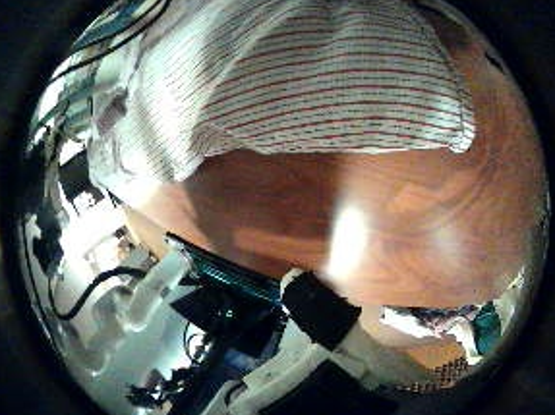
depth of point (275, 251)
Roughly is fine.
About 7 in from the camera.
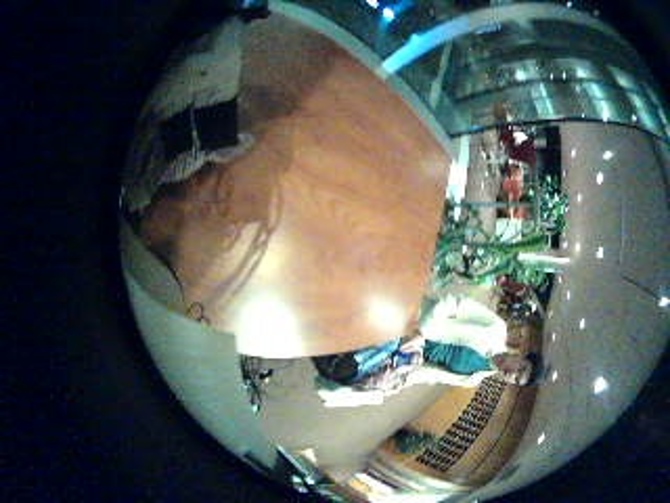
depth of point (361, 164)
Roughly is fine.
About 11 in from the camera.
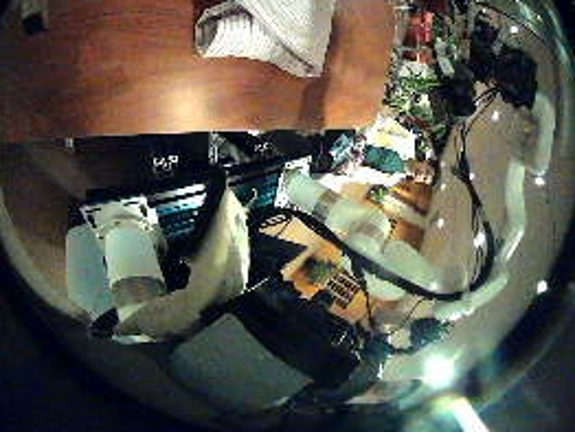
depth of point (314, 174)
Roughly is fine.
About 37 in from the camera.
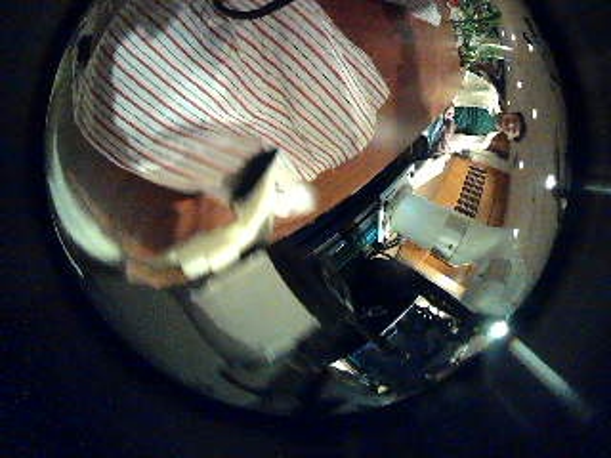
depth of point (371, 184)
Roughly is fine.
About 11 in from the camera.
